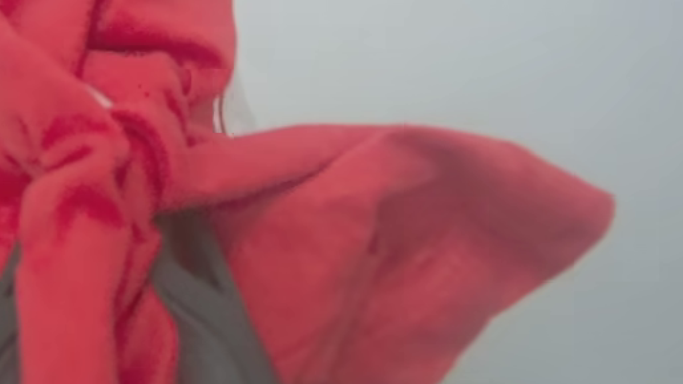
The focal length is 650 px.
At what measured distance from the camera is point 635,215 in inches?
19.73

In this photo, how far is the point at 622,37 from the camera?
0.458 meters

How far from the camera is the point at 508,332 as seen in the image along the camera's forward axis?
1.830 ft

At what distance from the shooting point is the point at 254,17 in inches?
19.67

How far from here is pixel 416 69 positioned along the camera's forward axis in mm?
491

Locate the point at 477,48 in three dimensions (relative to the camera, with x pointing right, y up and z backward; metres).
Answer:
(0.088, 0.098, -0.477)

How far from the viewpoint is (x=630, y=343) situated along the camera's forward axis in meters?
0.539

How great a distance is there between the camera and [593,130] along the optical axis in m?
0.484

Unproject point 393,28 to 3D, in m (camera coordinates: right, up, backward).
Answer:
(0.035, 0.116, -0.482)

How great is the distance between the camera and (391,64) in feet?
1.617

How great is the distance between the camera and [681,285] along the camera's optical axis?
0.514 m
